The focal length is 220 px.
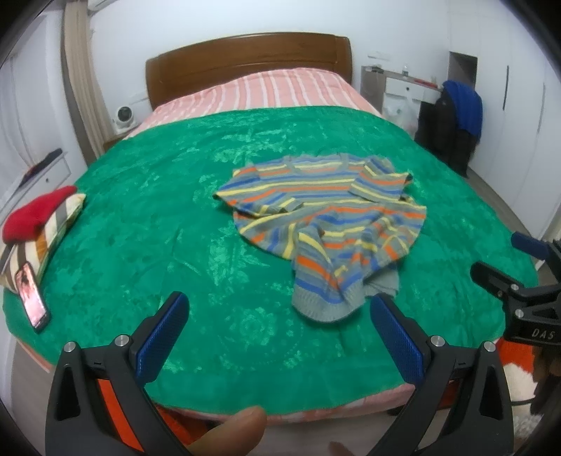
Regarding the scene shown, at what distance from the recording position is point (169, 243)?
0.362 m

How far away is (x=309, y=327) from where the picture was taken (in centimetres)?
25.2

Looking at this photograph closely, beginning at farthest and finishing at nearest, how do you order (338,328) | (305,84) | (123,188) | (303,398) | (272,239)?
(305,84), (123,188), (272,239), (338,328), (303,398)

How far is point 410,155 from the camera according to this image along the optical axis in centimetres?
59.0

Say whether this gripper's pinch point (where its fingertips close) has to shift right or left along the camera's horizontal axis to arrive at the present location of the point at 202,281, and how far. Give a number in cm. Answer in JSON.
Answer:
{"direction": "left", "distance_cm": 11.7}

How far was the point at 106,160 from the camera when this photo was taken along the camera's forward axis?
2.505 ft

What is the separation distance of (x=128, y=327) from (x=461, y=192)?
2.674ft

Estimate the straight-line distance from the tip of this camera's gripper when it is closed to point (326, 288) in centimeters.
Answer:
13.5

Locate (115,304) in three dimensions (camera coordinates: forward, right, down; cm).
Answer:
(26.7, -27.2, 11.8)

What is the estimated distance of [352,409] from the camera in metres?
0.180

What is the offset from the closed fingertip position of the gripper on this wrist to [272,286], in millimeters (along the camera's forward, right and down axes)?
(168, -11, 40)

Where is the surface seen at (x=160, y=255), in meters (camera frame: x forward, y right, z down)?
(0.342, -0.213, 0.041)

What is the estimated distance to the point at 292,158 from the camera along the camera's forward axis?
572 millimetres

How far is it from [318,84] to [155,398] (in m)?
1.809

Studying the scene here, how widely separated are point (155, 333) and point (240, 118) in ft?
3.476

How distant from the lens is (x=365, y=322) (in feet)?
0.814

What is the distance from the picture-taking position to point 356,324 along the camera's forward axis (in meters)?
0.248

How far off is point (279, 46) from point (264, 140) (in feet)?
4.796

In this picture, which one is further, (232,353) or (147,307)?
(147,307)

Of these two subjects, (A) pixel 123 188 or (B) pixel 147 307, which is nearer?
(B) pixel 147 307

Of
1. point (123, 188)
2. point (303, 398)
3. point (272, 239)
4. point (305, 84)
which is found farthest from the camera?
point (305, 84)

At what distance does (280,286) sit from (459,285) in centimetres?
30.2

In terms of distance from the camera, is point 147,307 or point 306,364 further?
point 147,307

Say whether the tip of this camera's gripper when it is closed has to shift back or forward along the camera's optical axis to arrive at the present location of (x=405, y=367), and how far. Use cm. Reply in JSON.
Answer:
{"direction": "back", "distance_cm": 6.6}

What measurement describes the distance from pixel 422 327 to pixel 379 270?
0.107 meters

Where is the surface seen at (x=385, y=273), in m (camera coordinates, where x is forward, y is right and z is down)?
(0.278, 0.148, 0.058)

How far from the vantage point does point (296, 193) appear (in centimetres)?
44.4
